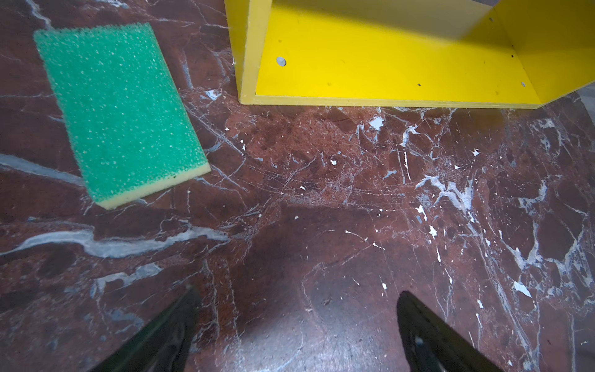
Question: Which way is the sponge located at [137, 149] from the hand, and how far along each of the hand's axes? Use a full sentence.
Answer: Relative to the jaws and in their own frame, the sponge located at [137, 149] is 10.2 cm to the left, 4.6 cm up and 7.1 cm forward.

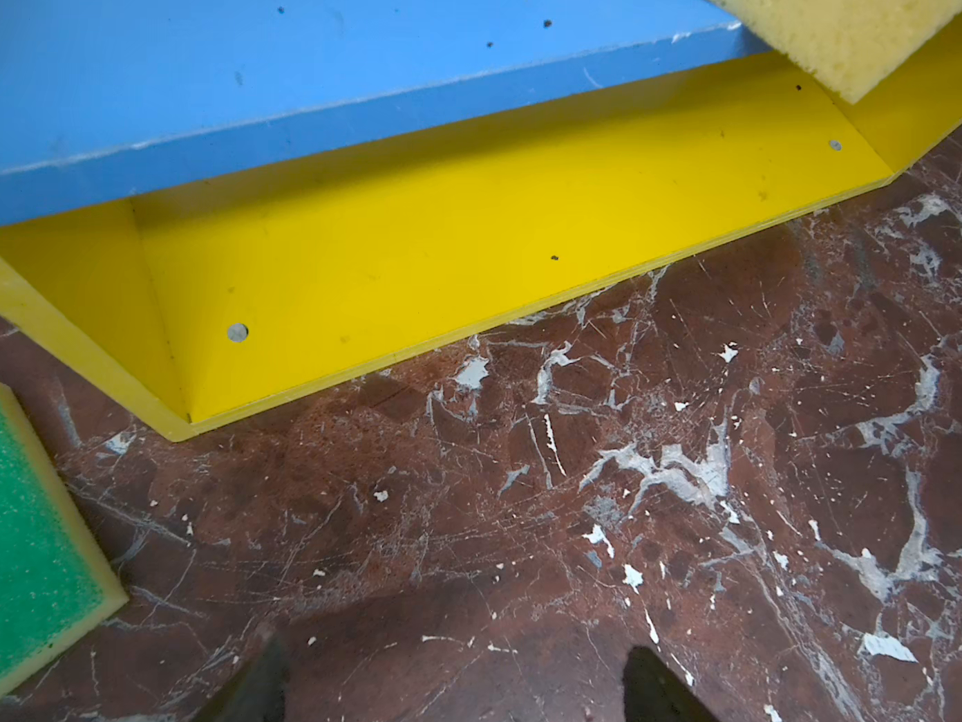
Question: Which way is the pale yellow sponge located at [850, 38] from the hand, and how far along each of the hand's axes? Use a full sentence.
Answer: Relative to the jaws and in their own frame, the pale yellow sponge located at [850, 38] is 12.4 cm to the right, 11.9 cm up and 11.3 cm forward.

